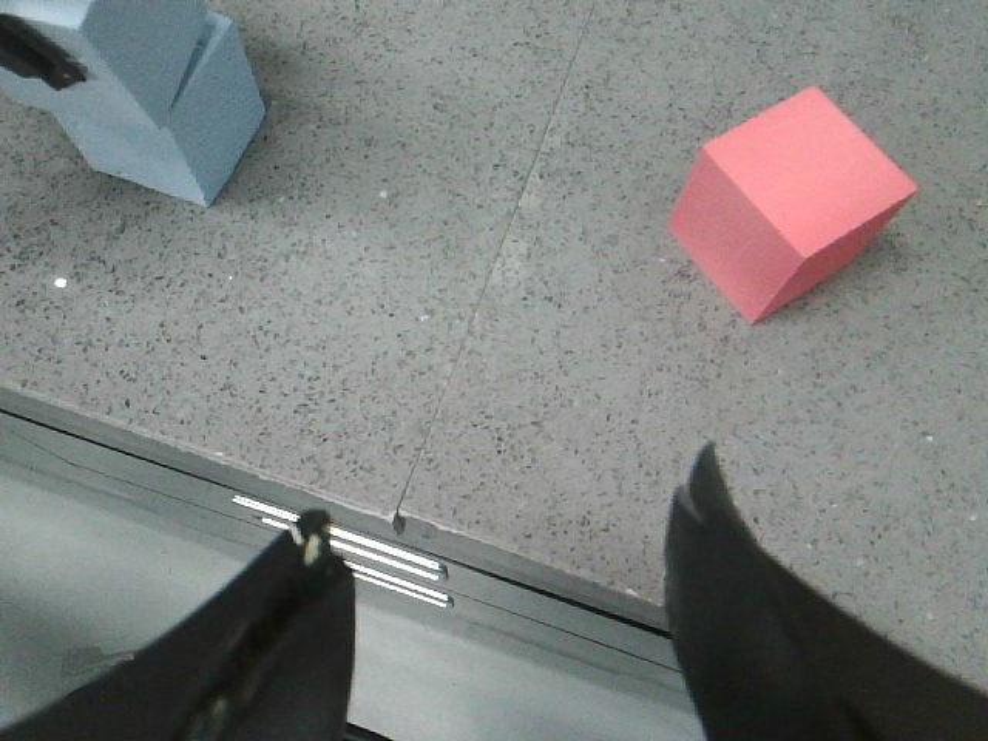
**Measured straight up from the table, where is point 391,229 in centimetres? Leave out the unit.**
0.0

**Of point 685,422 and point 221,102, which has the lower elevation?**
point 685,422

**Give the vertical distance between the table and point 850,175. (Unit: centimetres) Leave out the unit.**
6.0

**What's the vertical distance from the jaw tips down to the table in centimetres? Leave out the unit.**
18.5

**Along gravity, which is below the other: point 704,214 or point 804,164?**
point 704,214

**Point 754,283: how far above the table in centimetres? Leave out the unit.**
2.4

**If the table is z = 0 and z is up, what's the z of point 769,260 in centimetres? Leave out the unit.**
4.3

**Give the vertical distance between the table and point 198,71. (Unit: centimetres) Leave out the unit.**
5.9

